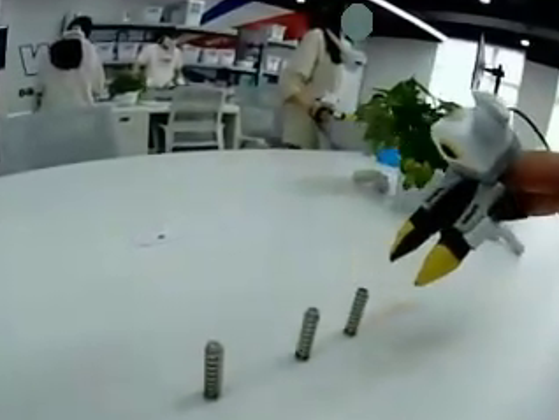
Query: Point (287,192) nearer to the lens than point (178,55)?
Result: yes
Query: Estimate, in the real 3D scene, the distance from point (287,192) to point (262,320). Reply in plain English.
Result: Around 52.3 cm, point to point.
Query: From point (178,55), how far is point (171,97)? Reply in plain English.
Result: Roughly 141.0 cm.
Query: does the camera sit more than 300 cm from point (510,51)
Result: yes
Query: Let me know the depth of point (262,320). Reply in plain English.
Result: Looks like 40.1 cm.
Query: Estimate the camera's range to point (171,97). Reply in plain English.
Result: The depth is 323.2 cm.
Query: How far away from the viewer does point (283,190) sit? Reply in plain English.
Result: I'd say 91.6 cm.
